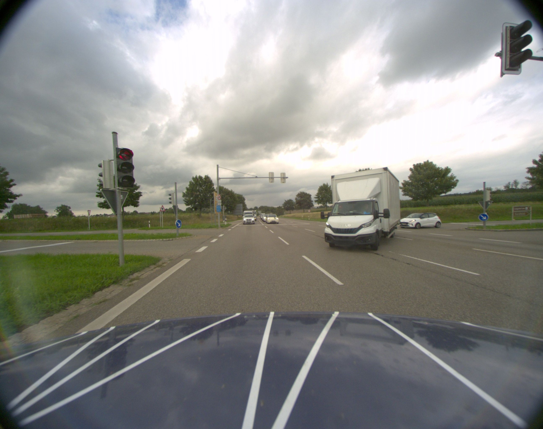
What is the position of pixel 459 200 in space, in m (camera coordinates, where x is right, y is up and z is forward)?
(42.47, 3.55, 43.24)

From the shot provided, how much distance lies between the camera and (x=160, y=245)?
10.7 m

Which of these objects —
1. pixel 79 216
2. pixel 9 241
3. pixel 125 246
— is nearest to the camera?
pixel 125 246

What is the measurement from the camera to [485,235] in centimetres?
1252

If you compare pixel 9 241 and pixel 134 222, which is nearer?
pixel 9 241

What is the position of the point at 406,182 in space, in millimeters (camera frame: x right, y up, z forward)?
(27416, 7005, 39113)

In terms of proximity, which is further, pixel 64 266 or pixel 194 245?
pixel 194 245

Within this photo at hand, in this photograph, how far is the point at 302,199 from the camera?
79.0m

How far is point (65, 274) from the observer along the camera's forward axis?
187 inches

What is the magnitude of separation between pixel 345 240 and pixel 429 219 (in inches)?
613

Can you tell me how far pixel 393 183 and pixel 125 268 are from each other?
1218 cm

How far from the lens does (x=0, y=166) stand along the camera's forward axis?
2673 centimetres

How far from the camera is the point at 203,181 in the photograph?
44594 millimetres

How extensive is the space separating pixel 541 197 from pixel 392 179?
2142 inches

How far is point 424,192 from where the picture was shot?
36.6 metres

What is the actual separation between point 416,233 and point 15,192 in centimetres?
4787

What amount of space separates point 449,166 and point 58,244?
5312cm

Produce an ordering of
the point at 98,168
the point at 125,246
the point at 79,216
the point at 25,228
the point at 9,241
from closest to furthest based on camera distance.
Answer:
the point at 98,168 → the point at 125,246 → the point at 9,241 → the point at 25,228 → the point at 79,216

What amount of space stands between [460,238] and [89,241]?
2296cm

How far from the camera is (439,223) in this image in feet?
59.6

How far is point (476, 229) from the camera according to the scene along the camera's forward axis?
50.8ft

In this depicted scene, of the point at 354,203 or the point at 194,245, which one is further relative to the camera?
the point at 194,245

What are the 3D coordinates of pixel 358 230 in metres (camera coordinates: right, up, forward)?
(3.43, -0.55, 7.63)
